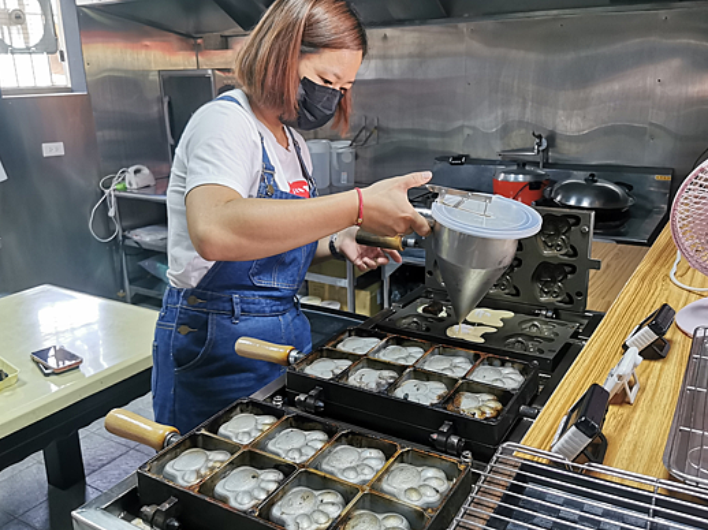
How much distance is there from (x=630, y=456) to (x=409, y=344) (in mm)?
574

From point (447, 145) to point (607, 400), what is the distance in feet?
12.3

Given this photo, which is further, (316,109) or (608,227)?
(608,227)

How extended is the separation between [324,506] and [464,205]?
0.72 meters

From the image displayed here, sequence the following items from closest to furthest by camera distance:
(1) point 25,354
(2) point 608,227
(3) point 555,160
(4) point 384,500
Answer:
(4) point 384,500 → (1) point 25,354 → (2) point 608,227 → (3) point 555,160

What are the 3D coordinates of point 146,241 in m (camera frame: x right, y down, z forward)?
(-1.68, -0.19, 4.97)

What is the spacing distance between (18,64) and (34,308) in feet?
10.3

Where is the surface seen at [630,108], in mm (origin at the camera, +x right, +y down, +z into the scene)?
(1722, -973, 3750)

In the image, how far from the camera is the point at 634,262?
2.62 m

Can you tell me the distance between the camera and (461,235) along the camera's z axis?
1212 mm

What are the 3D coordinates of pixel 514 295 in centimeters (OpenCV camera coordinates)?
(45, 9, 169)

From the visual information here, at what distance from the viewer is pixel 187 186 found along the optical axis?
132 centimetres

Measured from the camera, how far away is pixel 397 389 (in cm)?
116

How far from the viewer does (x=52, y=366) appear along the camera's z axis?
1.88 m

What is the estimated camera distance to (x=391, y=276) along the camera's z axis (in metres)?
4.10

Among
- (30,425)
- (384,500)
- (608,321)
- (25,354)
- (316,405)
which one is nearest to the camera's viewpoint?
(384,500)

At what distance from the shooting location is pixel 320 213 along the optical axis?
4.14ft

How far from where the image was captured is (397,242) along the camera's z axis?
1480mm

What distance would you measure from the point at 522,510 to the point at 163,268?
4.64 m

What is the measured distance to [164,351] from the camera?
5.68 ft

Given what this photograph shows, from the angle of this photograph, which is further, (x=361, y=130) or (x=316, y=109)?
(x=361, y=130)

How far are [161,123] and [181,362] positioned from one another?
428 cm

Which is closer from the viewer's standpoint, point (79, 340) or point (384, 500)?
point (384, 500)
